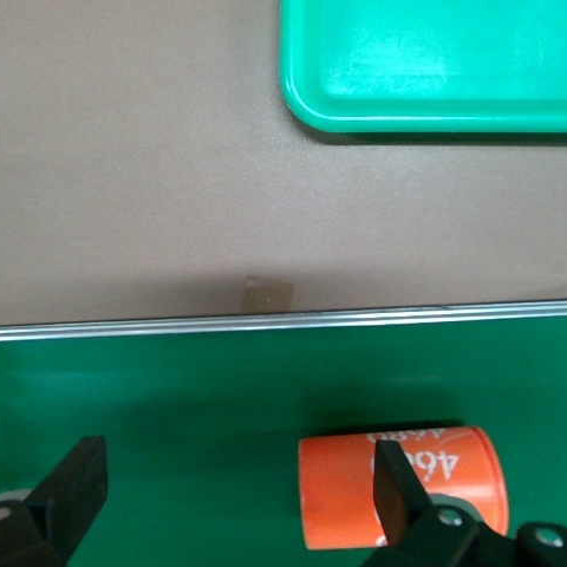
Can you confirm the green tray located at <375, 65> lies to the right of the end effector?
Yes
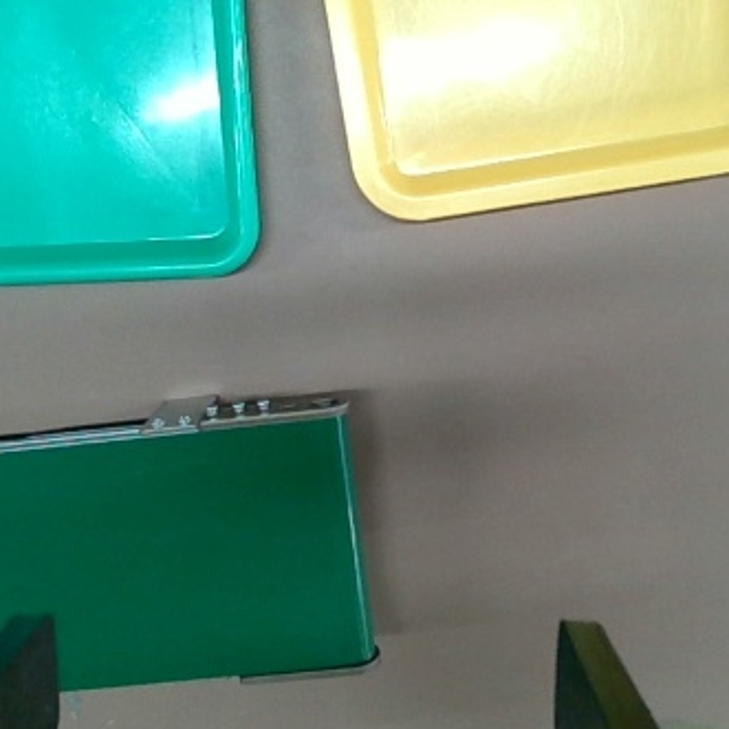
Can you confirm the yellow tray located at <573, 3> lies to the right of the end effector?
Yes
